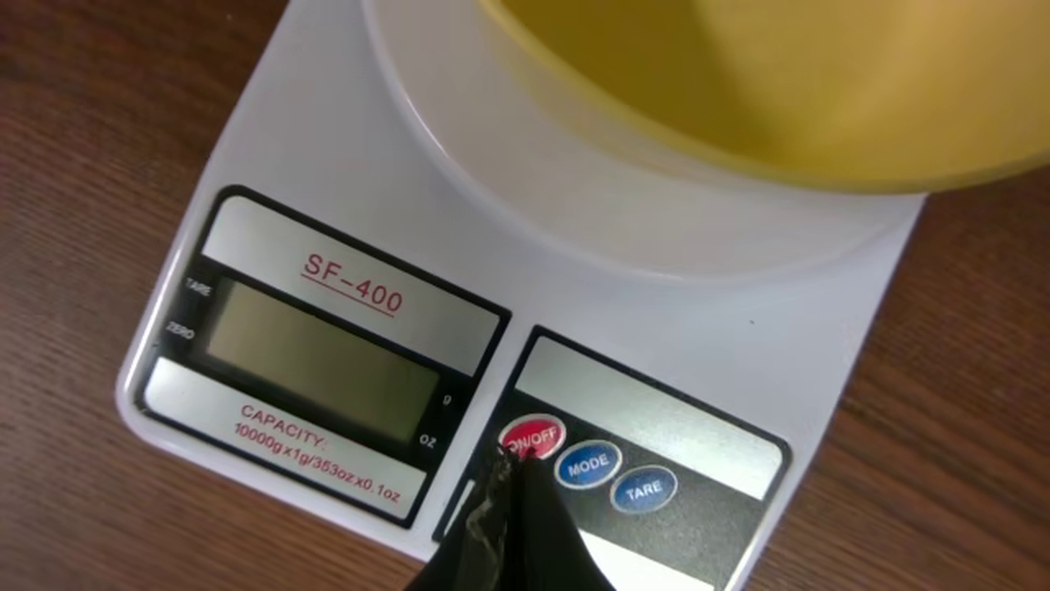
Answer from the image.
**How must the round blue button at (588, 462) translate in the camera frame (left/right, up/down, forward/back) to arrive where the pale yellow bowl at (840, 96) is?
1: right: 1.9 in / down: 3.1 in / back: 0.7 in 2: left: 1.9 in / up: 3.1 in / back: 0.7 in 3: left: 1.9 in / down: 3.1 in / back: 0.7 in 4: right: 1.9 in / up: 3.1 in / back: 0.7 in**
4: right: 1.9 in / up: 3.1 in / back: 0.7 in

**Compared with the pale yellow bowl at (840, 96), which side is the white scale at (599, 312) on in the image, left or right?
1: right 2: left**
2: left

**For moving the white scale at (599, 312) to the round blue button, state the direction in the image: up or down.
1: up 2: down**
2: down

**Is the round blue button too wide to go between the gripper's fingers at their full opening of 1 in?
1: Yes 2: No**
2: No

